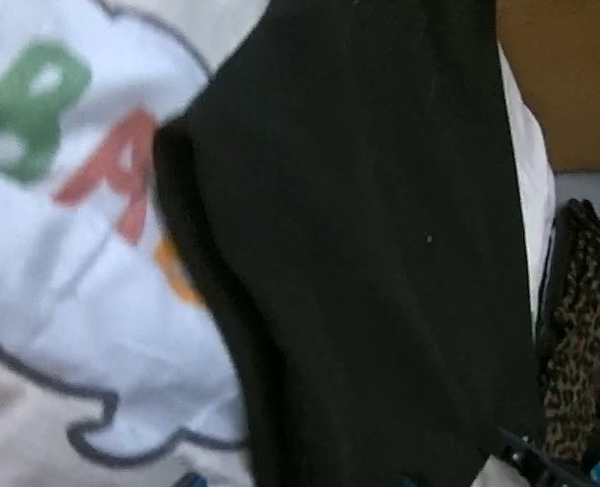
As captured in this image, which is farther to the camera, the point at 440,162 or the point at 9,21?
the point at 440,162

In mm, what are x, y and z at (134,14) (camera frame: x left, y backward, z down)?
(51, -150, -74)

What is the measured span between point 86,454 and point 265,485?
0.224ft

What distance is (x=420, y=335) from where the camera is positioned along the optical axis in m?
0.25

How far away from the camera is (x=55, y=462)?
11.0cm

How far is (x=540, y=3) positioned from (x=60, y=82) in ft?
1.83

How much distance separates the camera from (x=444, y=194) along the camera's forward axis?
1.017ft

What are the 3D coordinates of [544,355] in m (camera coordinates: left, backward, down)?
(-0.243, -0.478, 0.103)

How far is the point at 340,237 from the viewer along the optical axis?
8.15 inches

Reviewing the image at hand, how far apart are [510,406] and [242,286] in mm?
296

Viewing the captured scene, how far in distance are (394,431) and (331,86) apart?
160 millimetres

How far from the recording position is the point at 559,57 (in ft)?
1.76

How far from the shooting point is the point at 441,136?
0.32 metres

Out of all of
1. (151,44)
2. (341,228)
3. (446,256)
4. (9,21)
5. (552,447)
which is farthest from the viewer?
(552,447)

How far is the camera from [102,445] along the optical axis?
0.398ft

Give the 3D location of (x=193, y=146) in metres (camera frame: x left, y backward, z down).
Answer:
(0.032, -0.156, -0.030)

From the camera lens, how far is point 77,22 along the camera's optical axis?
132 millimetres

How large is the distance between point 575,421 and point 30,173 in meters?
0.55

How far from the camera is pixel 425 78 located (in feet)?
1.02

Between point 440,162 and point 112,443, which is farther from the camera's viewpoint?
point 440,162

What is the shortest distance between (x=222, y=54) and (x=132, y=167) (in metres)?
0.07

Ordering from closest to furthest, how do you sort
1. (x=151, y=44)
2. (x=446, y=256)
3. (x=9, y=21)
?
1. (x=9, y=21)
2. (x=151, y=44)
3. (x=446, y=256)

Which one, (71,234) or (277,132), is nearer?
(71,234)
